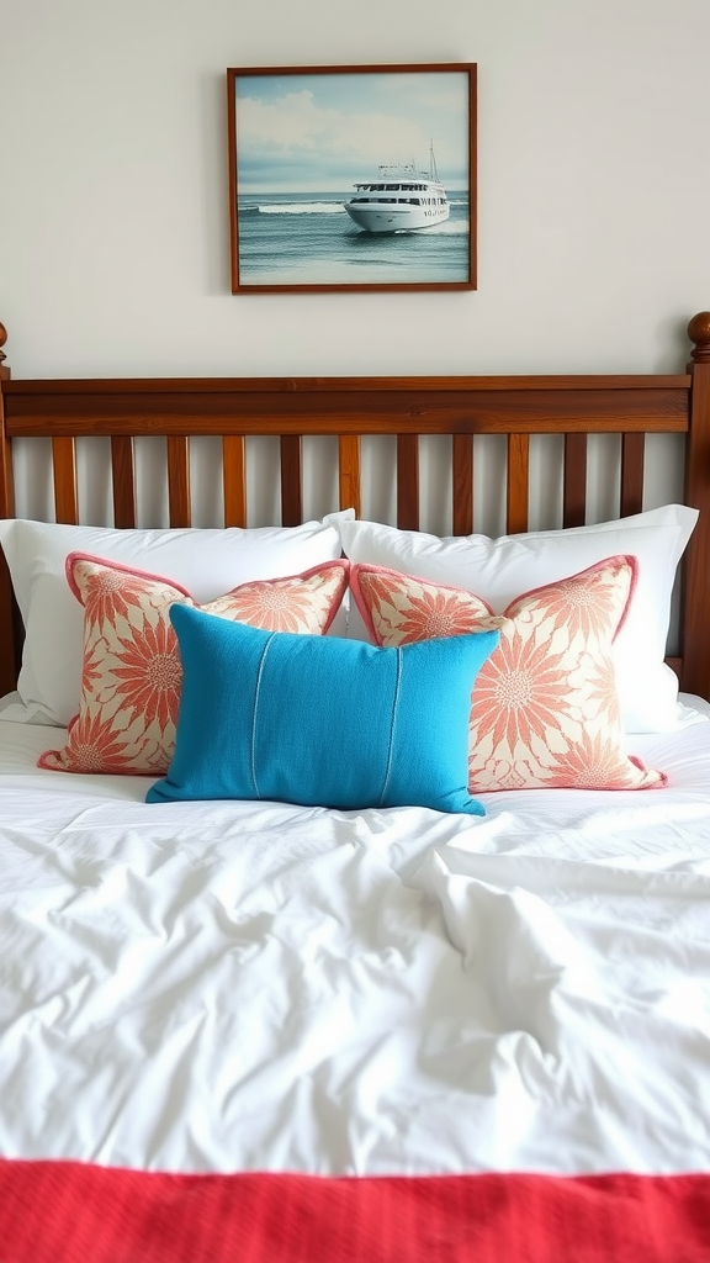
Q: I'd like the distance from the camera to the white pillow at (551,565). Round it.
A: 10 ft
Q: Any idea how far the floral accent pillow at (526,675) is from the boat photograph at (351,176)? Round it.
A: 4 ft
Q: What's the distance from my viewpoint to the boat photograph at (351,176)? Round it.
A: 11 ft
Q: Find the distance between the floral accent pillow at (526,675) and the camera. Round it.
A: 9 ft
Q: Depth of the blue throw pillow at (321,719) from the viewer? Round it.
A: 9 ft
